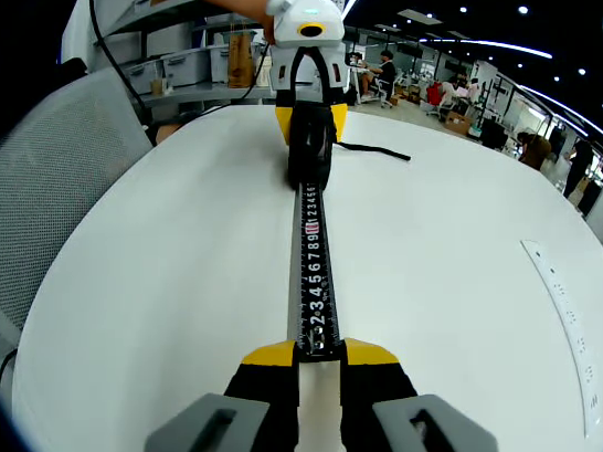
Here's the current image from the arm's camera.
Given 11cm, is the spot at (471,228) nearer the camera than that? No.
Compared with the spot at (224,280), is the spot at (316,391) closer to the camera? Yes.
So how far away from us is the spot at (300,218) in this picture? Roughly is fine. 20cm.
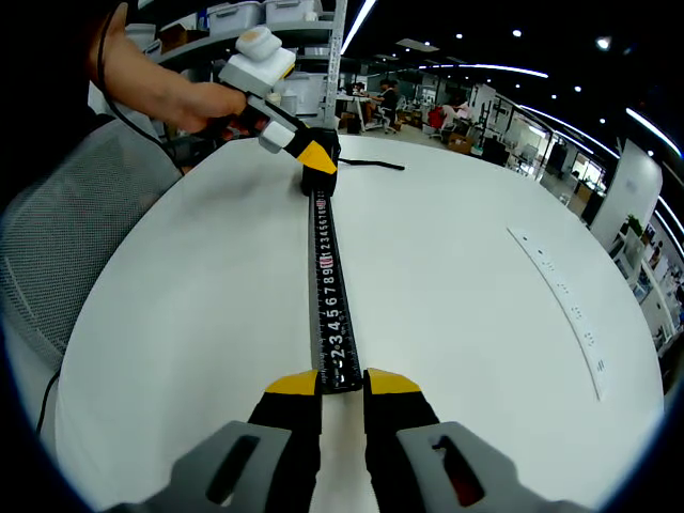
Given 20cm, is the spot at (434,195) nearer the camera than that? No.
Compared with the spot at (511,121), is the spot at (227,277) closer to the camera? Yes.
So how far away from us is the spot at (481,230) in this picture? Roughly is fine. 27cm.
